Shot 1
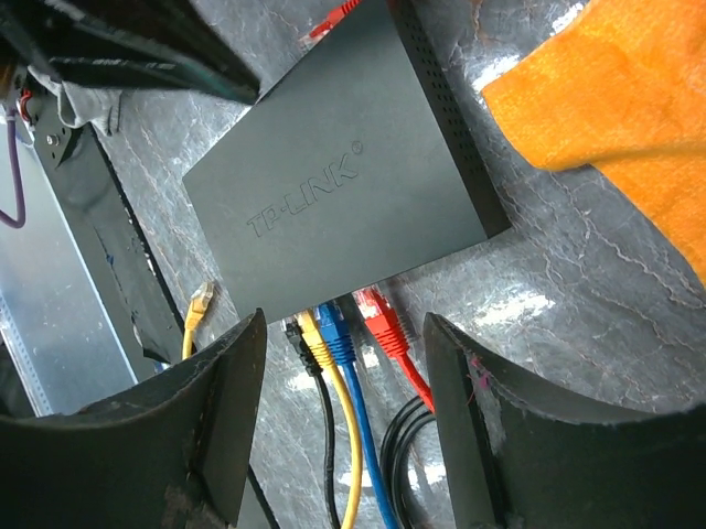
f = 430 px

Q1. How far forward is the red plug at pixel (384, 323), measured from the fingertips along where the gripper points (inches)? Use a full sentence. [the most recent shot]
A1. Looking down the gripper's axis, the fingertips are behind the red plug at pixel (384, 323) by 1.1 inches.

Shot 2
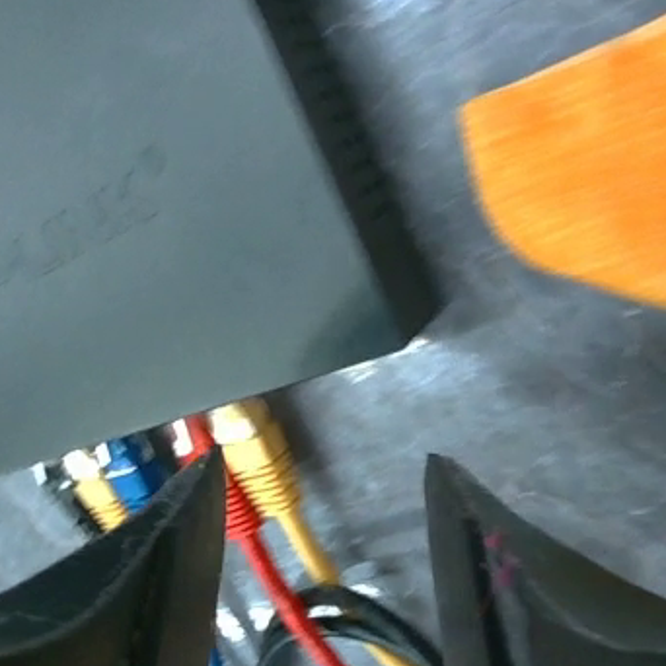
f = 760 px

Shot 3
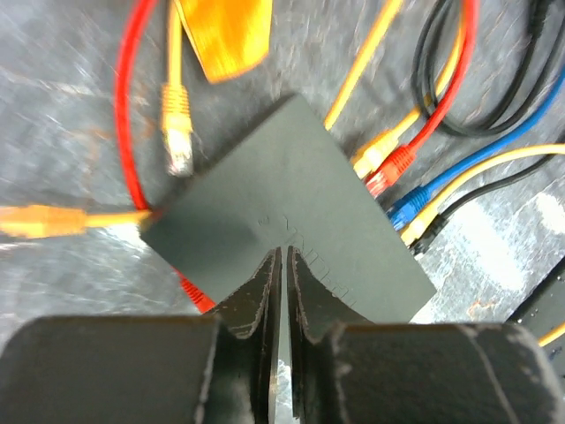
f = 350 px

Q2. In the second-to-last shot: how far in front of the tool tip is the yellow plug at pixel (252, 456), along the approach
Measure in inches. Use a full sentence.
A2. Counting only the direction the gripper points, the yellow plug at pixel (252, 456) is ahead of the jaw tips by 0.9 inches.

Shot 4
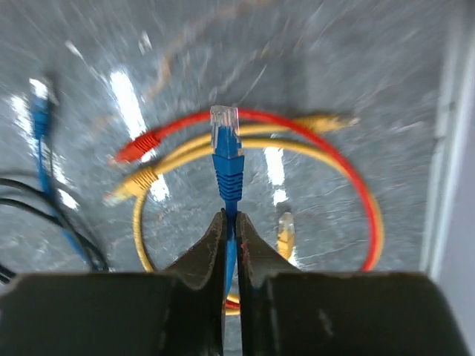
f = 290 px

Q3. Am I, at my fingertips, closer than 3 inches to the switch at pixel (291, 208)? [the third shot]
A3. yes

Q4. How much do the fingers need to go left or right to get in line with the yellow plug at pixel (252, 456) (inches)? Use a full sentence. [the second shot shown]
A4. To be in line with the yellow plug at pixel (252, 456), the fingertips should slide 0.7 inches to the left.

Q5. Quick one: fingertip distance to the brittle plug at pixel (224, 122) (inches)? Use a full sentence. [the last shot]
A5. The gap from the gripper tips to the brittle plug at pixel (224, 122) is around 2.2 inches.

